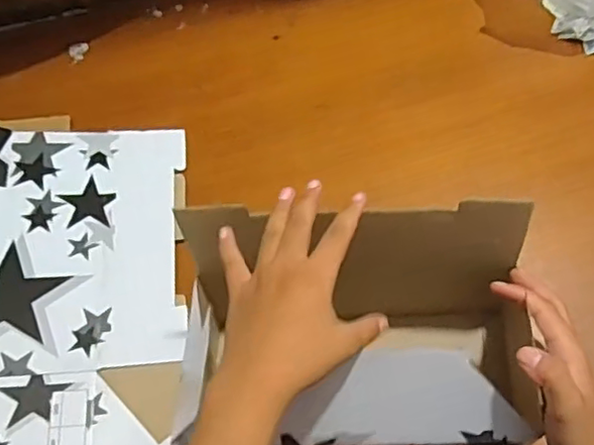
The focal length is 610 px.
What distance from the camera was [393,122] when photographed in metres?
0.694

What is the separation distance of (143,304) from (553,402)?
41.2 centimetres

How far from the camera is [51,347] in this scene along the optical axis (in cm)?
59.9

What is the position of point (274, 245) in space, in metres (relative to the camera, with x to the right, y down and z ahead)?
(-0.013, 0.017, 0.415)

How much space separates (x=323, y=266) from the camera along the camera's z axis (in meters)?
0.396

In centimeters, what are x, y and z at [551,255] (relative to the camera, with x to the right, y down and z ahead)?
(26.7, 3.5, 60.8)

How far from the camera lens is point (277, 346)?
0.367 meters

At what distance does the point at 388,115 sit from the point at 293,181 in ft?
0.435

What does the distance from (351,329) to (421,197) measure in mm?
291

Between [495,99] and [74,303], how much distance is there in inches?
19.78

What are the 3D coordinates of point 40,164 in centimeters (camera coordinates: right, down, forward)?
(-26.9, -5.9, 68.8)

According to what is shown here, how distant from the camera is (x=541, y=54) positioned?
0.706 metres

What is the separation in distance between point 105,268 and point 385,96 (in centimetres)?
36.3

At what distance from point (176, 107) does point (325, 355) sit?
0.469 m

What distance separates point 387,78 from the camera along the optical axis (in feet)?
2.353

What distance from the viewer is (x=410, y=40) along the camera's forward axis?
728 millimetres

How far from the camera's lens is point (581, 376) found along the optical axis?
0.388 m

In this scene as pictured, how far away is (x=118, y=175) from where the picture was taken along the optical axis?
2.267 ft
